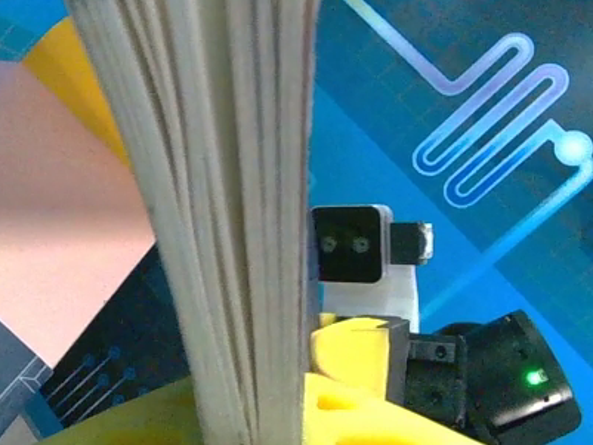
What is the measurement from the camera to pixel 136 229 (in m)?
0.44

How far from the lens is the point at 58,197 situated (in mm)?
369

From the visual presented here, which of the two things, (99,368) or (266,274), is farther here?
(99,368)

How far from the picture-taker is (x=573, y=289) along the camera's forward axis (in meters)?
0.68

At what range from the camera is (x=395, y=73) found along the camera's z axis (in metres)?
0.72

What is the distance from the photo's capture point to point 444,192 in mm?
711

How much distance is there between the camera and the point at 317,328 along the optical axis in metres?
0.24

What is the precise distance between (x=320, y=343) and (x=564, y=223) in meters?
0.55

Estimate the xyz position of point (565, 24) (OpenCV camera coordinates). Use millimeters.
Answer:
(311, -230, 676)

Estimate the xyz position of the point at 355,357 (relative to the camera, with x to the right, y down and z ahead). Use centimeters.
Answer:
(2.2, 5.2, 22.7)

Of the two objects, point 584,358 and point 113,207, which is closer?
point 113,207

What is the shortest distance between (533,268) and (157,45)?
70.0 centimetres

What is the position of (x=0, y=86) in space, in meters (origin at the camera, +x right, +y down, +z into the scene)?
(-0.227, -0.104, 0.420)

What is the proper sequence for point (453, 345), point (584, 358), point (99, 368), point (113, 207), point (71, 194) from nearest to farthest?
point (453, 345) < point (71, 194) < point (113, 207) < point (584, 358) < point (99, 368)

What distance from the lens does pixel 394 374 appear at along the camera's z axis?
24.1cm

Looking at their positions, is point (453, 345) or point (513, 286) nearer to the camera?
point (453, 345)

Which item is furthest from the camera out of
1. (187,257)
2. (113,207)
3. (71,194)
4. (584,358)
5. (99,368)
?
(99,368)

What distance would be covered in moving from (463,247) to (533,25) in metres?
0.27

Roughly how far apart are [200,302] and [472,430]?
12.68 inches

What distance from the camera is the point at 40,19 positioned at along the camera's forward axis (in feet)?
2.02

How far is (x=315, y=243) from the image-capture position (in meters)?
0.31

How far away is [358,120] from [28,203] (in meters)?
0.48
